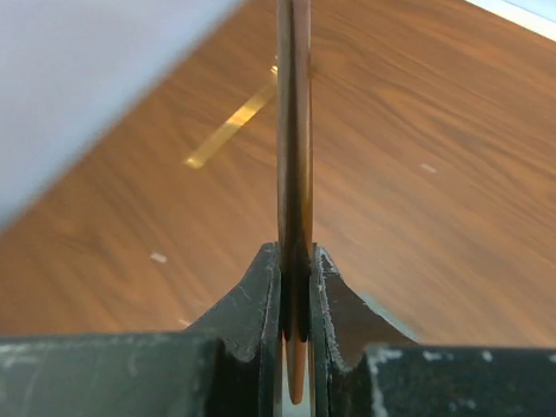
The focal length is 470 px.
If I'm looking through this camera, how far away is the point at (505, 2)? The camera is 53.6 cm from the point at (505, 2).
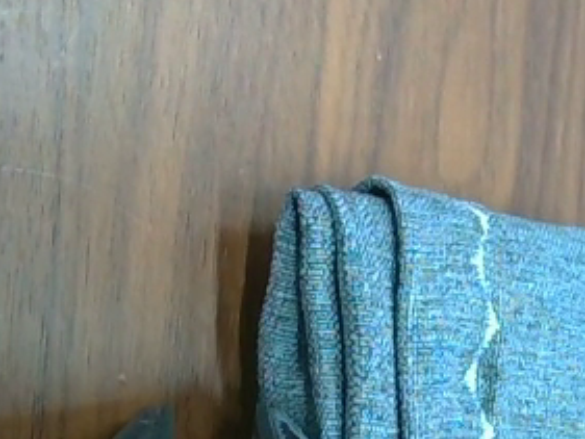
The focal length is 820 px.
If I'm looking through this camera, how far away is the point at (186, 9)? The camera is 16.0 cm from the point at (186, 9).
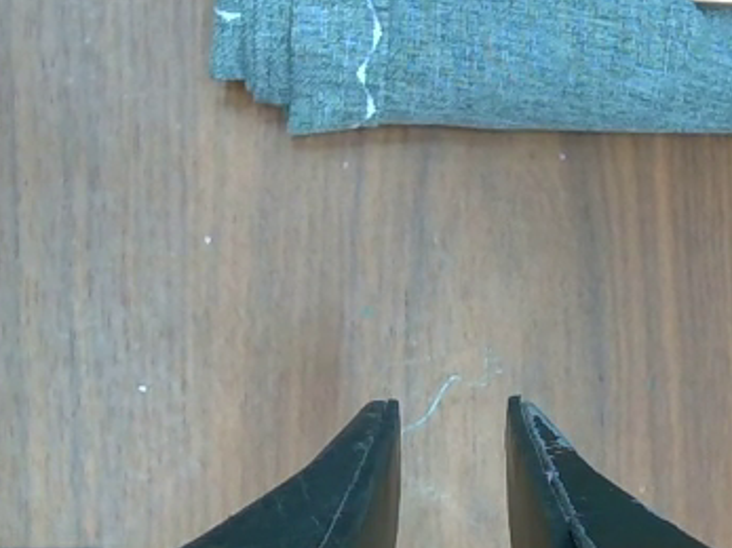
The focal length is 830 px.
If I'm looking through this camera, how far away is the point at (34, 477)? The camera is 25.4 cm from the point at (34, 477).
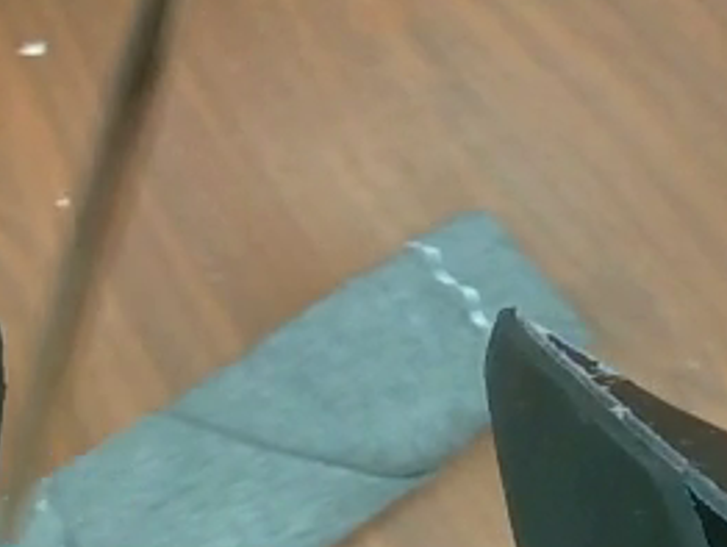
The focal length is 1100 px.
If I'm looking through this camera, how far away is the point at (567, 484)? The camera is 11.7 cm from the point at (567, 484).
